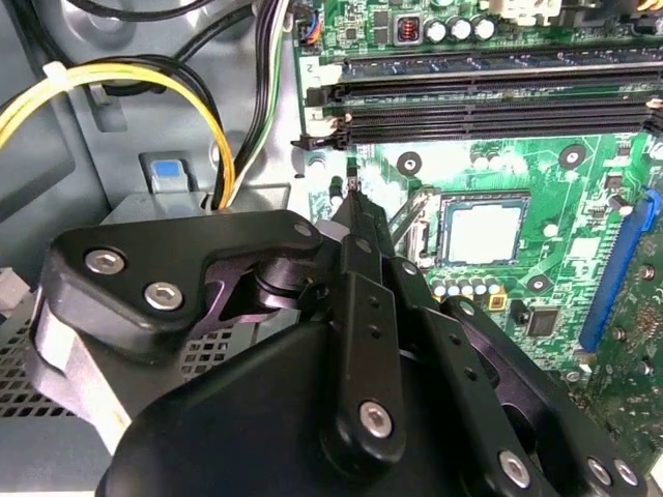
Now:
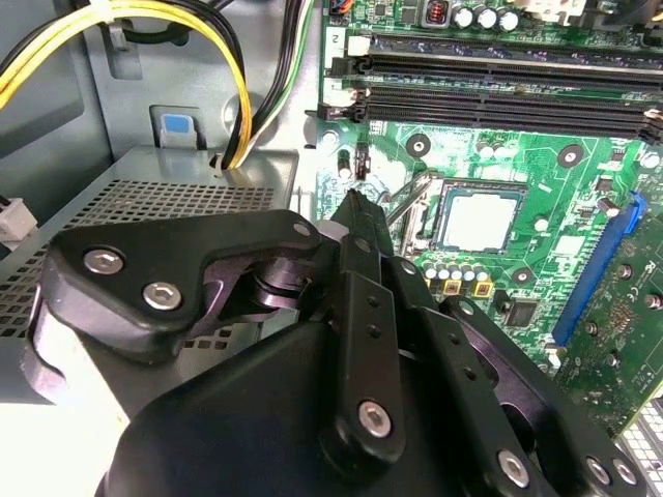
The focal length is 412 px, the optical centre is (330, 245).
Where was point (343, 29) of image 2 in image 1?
[316, 58]
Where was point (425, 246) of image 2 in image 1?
[430, 264]
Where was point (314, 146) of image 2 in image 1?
[303, 176]
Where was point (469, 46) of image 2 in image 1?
[447, 58]
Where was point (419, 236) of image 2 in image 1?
[422, 255]
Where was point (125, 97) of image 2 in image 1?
[114, 149]
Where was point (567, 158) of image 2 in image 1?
[569, 159]
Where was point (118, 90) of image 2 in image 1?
[107, 143]
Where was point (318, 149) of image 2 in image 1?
[308, 178]
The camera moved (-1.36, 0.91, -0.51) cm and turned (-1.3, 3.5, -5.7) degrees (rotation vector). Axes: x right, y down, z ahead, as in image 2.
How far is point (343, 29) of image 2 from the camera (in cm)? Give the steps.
Same point in image 1: (316, 58)
Lens distortion: small
With the camera's turn undone = (316, 58) rotated by (1.3, -3.5, 5.7) degrees = (310, 44)
Shift in x = 310 − 343 = -33 px
Pixels from centre = 310 − 330 = -20 px
Depth = (focal length × move right − pixels from centre × move ahead) / shift = (412 × (-1.36) − (-20) × (-0.51)) / (-33) = (-560.32 − 10.2) / (-33) = -570.52 / (-33) = 17.3 cm
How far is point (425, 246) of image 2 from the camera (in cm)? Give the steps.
Same point in image 1: (430, 264)
Lens distortion: small
With the camera's turn undone = (430, 264) rotated by (1.3, -3.5, 5.7) degrees = (402, 263)
Shift in x = 402 − 425 = -23 px
Pixels from centre = 402 − 330 = 72 px
Depth = (focal length × move right − pixels from centre × move ahead) / shift = (412 × (-1.36) − 72 × (-0.51)) / (-23) = (-560.32 − (-36.72)) / (-23) = -523.6 / (-23) = 22.8 cm
